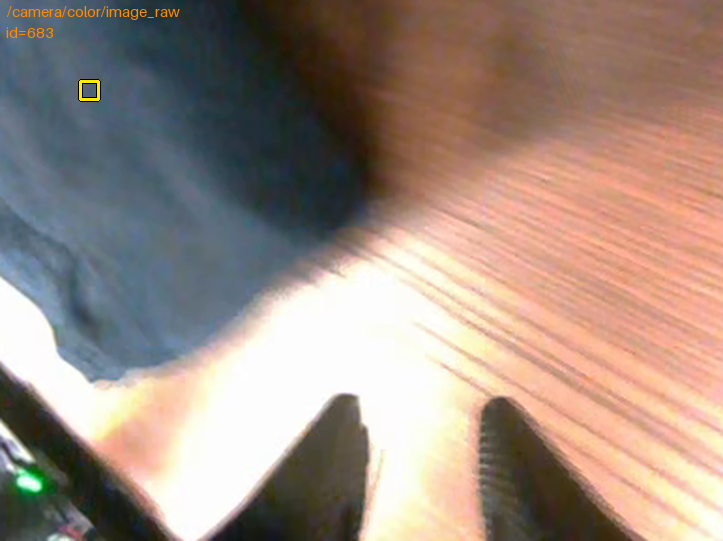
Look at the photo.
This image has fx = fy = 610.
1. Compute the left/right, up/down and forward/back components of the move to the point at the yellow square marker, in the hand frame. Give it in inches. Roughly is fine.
Left by 3 in / up by 1 in / forward by 3 in.
